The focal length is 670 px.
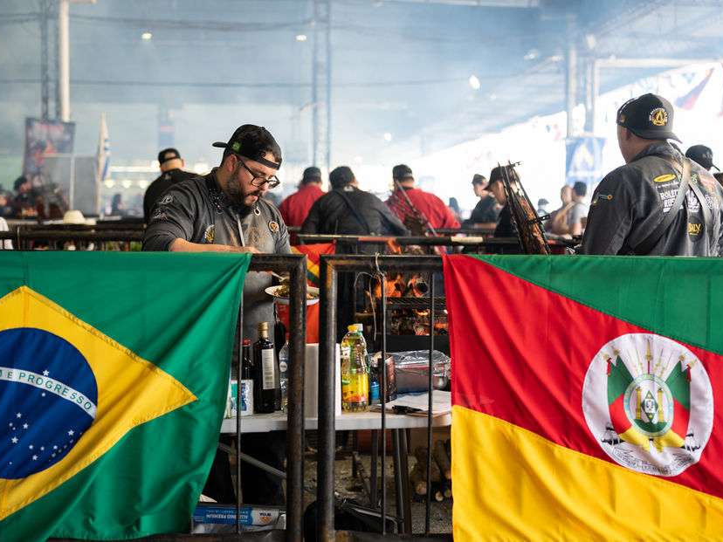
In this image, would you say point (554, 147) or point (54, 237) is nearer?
point (54, 237)

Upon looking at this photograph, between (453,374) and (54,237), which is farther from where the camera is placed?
(54,237)

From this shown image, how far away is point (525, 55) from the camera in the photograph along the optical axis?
19924 millimetres

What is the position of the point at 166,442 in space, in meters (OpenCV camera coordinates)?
(-0.65, 0.57, 2.26)

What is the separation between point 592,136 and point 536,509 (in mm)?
15308

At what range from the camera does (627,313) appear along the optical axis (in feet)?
7.51

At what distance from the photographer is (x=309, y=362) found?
2.43 m

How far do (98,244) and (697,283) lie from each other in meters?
7.14

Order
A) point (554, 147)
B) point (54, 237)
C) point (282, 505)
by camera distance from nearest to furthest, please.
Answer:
point (282, 505)
point (54, 237)
point (554, 147)

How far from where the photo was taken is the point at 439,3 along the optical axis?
793 inches

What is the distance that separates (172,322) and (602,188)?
1951mm

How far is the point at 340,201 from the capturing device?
257 inches

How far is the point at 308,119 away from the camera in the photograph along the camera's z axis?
2045cm

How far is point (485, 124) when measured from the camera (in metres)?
24.1

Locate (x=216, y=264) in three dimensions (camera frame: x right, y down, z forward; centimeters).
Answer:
(-49, -2, 227)

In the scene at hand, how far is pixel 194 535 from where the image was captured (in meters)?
2.26

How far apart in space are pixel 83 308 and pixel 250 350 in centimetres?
70

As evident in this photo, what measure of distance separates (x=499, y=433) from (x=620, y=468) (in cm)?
42

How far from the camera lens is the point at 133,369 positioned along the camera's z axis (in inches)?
88.5

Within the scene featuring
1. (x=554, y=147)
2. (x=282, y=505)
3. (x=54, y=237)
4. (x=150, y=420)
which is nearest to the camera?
(x=150, y=420)

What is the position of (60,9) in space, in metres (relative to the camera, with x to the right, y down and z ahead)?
(-6.53, -5.69, 14.73)

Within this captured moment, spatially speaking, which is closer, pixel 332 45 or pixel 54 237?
pixel 54 237

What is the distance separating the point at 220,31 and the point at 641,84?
478 inches
